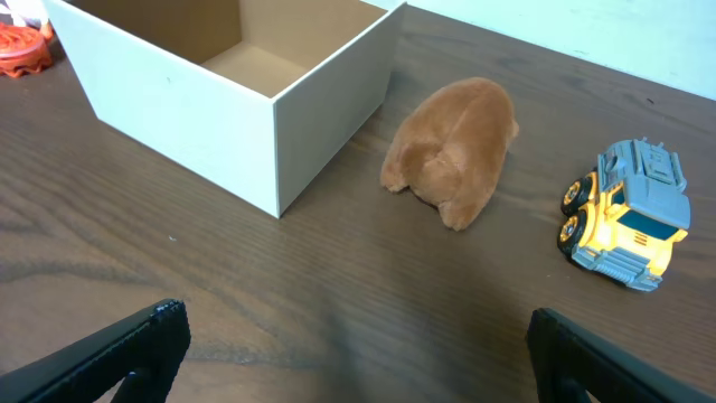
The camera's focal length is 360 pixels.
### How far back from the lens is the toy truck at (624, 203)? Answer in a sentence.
The estimated depth of the toy truck at (624, 203) from the camera is 238 mm.

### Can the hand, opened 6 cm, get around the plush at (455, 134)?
no

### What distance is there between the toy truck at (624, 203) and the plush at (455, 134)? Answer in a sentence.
The toy truck at (624, 203) and the plush at (455, 134) sit about 120 mm from each other.

